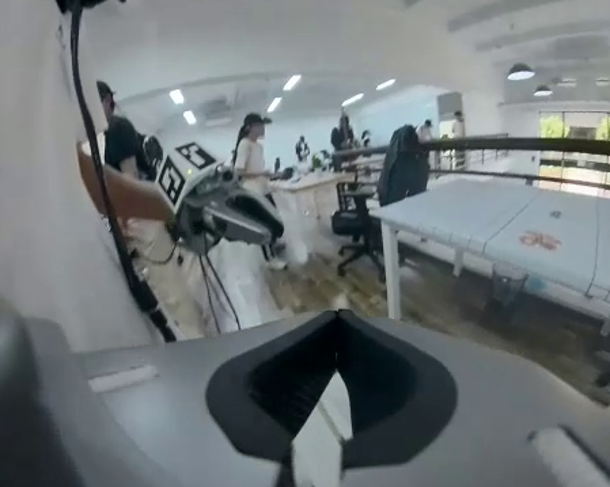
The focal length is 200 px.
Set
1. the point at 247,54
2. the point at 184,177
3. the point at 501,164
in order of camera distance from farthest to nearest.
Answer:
the point at 501,164 > the point at 247,54 > the point at 184,177

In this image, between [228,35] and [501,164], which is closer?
[228,35]

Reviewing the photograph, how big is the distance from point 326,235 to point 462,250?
2176 millimetres

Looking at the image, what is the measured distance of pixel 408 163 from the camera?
127.9cm

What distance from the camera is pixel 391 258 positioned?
0.948m

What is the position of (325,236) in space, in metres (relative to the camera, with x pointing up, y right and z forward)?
(0.087, 0.265, 2.695)

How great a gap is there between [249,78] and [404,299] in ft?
9.484

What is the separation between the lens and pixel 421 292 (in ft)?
4.419

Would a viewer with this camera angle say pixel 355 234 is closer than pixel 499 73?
Yes

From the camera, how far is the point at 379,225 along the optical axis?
1537mm

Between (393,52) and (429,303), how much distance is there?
3.732m

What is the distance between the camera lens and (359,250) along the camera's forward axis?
188.0cm

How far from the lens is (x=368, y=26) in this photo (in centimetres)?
201.0

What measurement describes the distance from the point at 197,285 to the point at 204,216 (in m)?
2.238

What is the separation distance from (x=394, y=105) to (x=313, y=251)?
3800 mm

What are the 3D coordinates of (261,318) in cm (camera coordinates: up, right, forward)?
(-57.2, -33.8, 157.3)

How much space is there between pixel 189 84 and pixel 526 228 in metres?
3.073

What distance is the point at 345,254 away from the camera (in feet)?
7.023

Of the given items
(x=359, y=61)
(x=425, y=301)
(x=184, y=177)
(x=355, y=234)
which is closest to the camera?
(x=184, y=177)

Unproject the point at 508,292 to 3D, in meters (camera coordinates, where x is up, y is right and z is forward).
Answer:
(-0.356, 1.225, 0.898)

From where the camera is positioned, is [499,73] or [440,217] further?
[499,73]

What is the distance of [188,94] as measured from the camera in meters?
3.833

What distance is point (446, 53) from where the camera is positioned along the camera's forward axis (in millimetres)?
2446
